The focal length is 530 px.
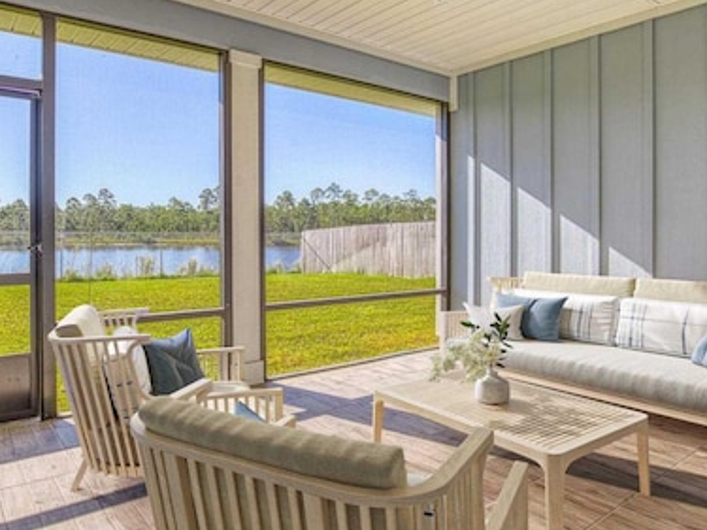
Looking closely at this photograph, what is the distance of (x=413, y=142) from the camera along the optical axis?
5686 millimetres

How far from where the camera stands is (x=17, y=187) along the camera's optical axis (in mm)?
3297

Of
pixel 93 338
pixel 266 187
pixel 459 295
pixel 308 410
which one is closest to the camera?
pixel 93 338

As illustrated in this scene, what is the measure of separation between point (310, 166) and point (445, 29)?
5.53 feet

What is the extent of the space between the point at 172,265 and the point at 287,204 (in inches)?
45.6

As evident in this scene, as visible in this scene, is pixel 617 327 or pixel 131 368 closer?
pixel 131 368

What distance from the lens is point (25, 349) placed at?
3.40 m

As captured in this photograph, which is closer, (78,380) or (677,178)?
(78,380)

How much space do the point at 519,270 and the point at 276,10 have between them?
10.7 feet

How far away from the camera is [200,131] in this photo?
13.3ft

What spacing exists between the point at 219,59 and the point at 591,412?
3.53 m

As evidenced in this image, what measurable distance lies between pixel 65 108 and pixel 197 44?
112 centimetres

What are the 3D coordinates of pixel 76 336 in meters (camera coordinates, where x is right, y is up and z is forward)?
(-1.24, -0.32, 2.30)

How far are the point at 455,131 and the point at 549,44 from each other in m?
1.26

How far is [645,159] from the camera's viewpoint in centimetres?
442

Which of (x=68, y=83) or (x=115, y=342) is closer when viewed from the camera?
(x=115, y=342)

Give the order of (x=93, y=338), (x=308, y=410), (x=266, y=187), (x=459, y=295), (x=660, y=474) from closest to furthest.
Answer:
(x=93, y=338)
(x=660, y=474)
(x=308, y=410)
(x=266, y=187)
(x=459, y=295)

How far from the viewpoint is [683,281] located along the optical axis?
3.99m

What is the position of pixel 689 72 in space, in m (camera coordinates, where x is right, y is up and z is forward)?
(2.55, 1.48, 4.15)

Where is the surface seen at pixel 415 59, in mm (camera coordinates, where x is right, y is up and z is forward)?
(623, 2119, 5360)

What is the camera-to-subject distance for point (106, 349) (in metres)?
2.26

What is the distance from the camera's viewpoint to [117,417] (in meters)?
2.29

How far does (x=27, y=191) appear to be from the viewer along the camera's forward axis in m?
3.34
